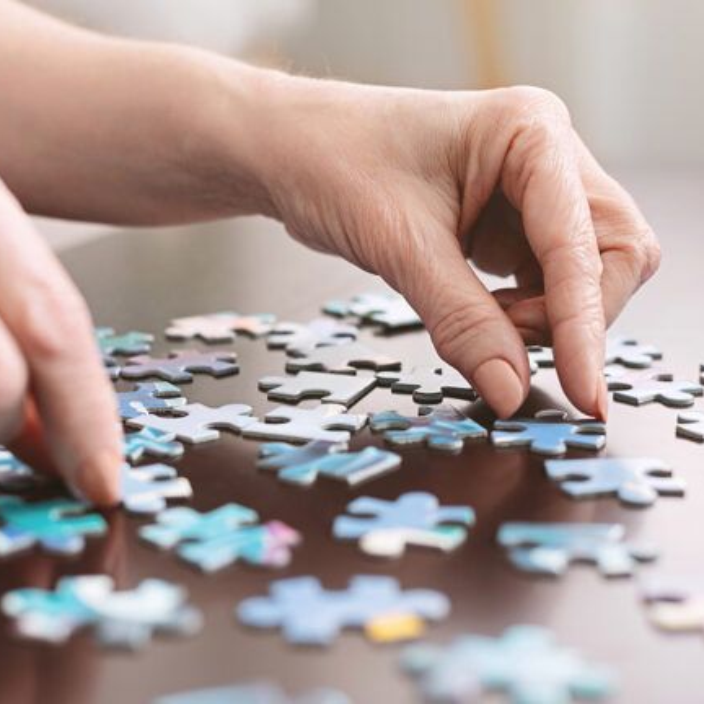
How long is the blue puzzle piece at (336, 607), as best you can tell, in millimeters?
Somewhere around 33 mm.
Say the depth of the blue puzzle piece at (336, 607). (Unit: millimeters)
That's 345 mm.
